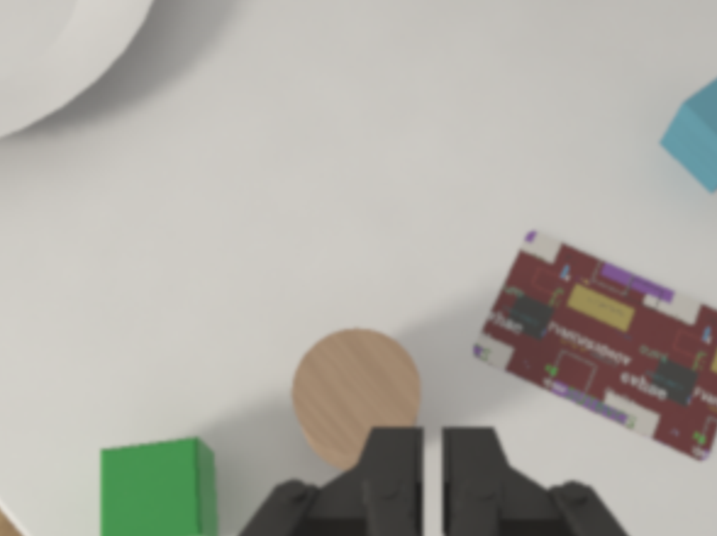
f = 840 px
what depth is the card seen at (615,344) at
Round it. Answer: 11 in
Can you tell me whether pixel (640,105) or the cube seen at (157,498) is closer to the camera? Answer: the cube seen at (157,498)
What is the distance between the camera and the cylinder seen at (354,393)? Round it. Answer: 10 in
How far off is pixel (215,313) from whoever took this picture? Round it. Answer: 12 in
